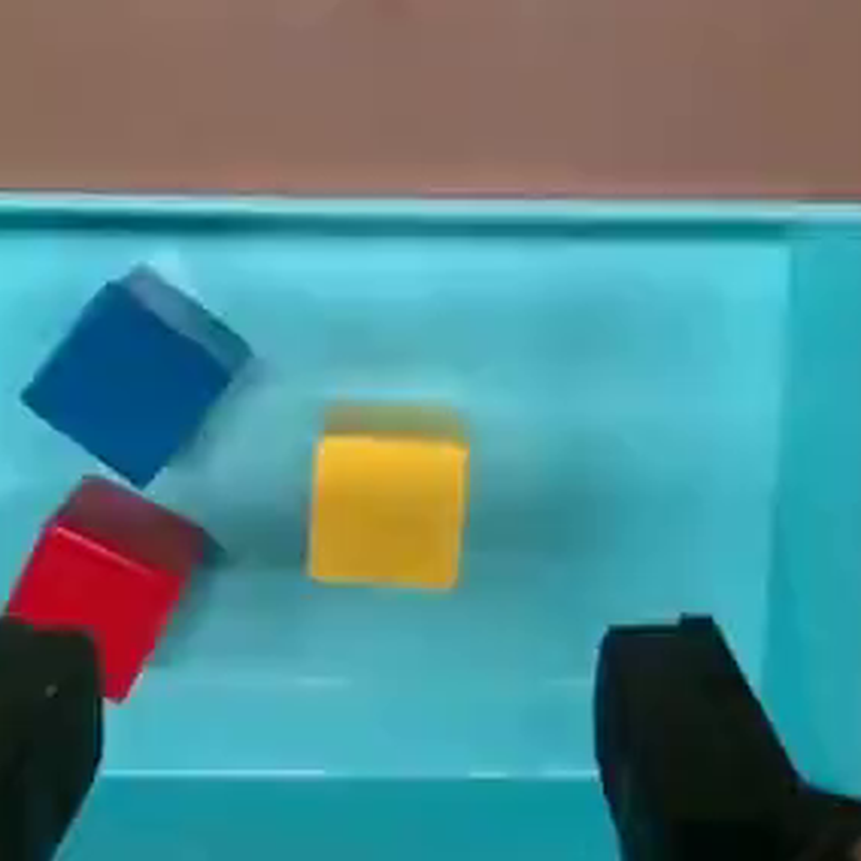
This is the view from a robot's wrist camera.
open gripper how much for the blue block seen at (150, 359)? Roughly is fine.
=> Approximately 2 in
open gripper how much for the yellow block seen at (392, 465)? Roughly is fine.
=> Approximately 2 in
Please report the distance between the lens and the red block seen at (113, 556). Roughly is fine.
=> Approximately 15 in
